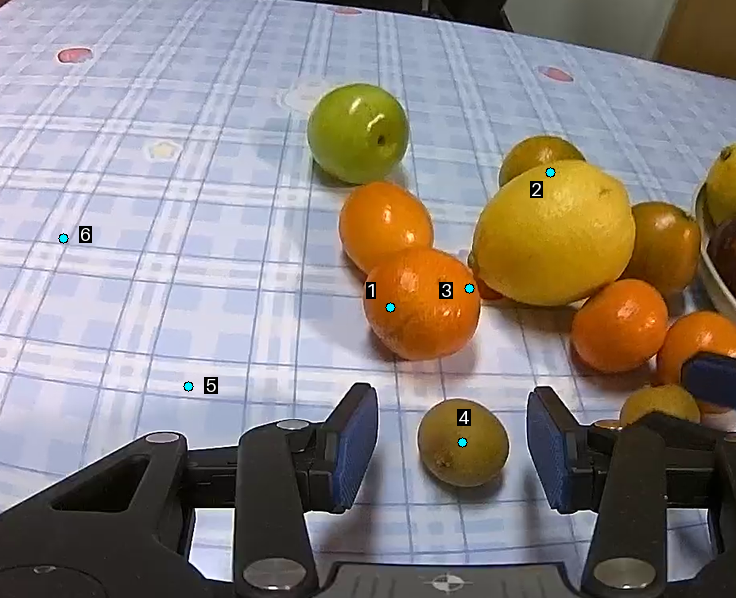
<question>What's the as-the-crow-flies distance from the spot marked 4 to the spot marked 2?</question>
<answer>approximately 10.7 centimeters</answer>
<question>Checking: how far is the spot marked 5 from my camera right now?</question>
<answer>approximately 19.6 centimeters</answer>
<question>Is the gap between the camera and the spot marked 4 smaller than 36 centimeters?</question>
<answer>yes</answer>
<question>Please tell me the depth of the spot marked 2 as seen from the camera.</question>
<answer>approximately 21.2 centimeters</answer>
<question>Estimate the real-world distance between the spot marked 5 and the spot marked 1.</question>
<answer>approximately 7.4 centimeters</answer>
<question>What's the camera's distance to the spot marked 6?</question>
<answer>approximately 23.4 centimeters</answer>
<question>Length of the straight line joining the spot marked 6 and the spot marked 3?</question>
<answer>approximately 17.2 centimeters</answer>
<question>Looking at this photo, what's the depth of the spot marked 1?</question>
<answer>approximately 19.4 centimeters</answer>
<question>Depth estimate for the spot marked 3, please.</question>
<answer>approximately 19.9 centimeters</answer>
